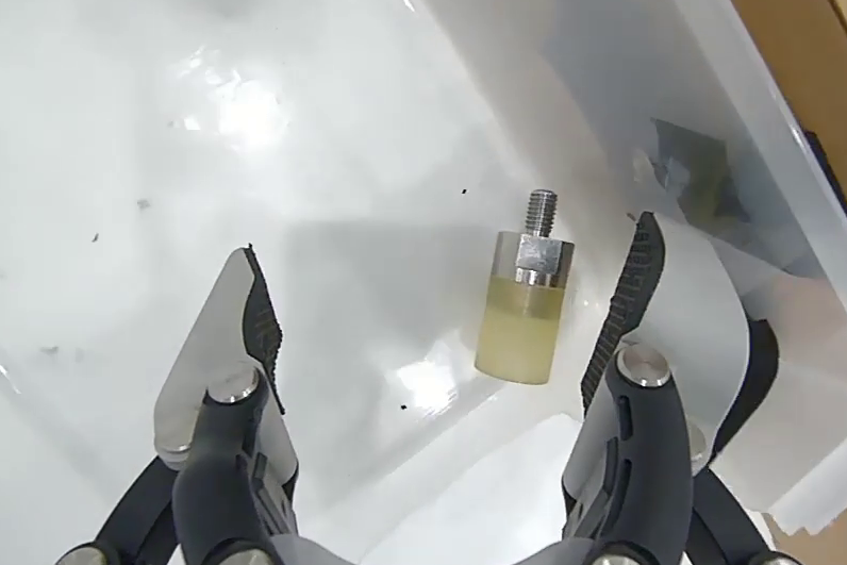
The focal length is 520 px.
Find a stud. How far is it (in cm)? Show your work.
Pixel: (525, 314)
Endpoints: (509, 381), (545, 191)
Size in the image = √((545 - 509)² + (381 - 191)²) = 193 px
True size ≈ 6.1 cm
Distance = focal length × true size / size in the image = 520 × 6.1 / 193 = 16.4 cm
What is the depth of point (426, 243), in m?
0.17
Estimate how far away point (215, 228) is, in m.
0.16
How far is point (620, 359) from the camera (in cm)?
8.4
